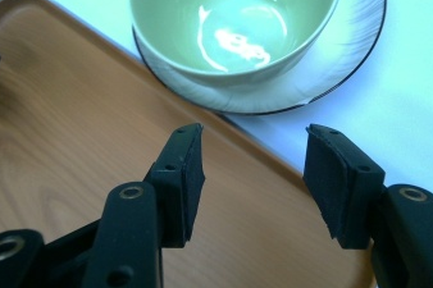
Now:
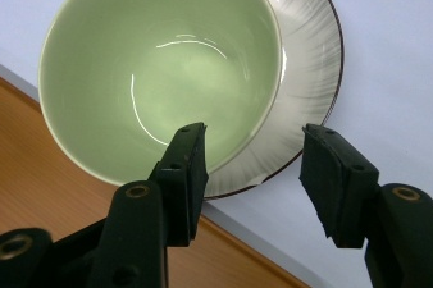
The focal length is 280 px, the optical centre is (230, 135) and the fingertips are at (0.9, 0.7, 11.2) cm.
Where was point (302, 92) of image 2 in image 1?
[343, 40]
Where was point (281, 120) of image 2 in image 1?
[321, 60]
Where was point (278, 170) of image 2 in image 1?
[321, 95]
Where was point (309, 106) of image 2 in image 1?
[348, 50]
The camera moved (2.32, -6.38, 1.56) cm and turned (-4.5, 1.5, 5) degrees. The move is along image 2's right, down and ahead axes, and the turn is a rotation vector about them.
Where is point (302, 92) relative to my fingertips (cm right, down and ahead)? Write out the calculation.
In image 1: (343, 40)
Lens distortion: small
Corrected for the turn = (343, 40) rotated by (4.5, -1.5, -5) degrees = (328, 6)
Parallax in y = 6 - 92 = -86 px
Pixels from centre = 6 - 135 = -129 px
Depth = (focal length × move down - pixels from centre × move ahead) / parallax = (280 × (-6.38) - (-129) × 1.56) / (-86) = (-1786.4 - (-201.24)) / (-86) = -1585.16 / (-86) = 18.4 cm
Right of the camera = (x - centre x) × depth / focal length = (302 - 230) × 18.4 / 280 = 4.7 cm
Down from the camera = (y - centre y) × depth / focal length = (92 - 135) × 18.4 / 280 = -2.8 cm
From the fingertips = (right, down, depth) - fingertips = (4.7, -2.8, 18.4) - (0.9, 0.7, 11.2) = (3.8, -3.5, 7.2) cm
Is that point where the fingertips would close? no
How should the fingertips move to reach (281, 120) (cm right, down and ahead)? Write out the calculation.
In image 1: (321, 60)
Lens distortion: small
Corrected for the turn = (321, 60) rotated by (4.5, -1.5, -5) degrees = (307, 29)
Parallax in y = 29 - 120 = -91 px
Pixels from centre = 29 - 135 = -106 px
Depth = (focal length × move down - pixels from centre × move ahead) / parallax = (280 × (-6.38) - (-106) × 1.56) / (-91) = (-1786.4 - (-165.36)) / (-91) = -1621.04 / (-91) = 17.8 cm
Right of the camera = (x - centre x) × depth / focal length = (281 - 230) × 17.8 / 280 = 3.2 cm
Down from the camera = (y - centre y) × depth / focal length = (120 - 135) × 17.8 / 280 = -1.0 cm
From the fingertips = (right, down, depth) - fingertips = (3.2, -1.0, 17.8) - (0.9, 0.7, 11.2) = (2.3, -1.7, 6.6) cm
Is that point where the fingertips would close? no
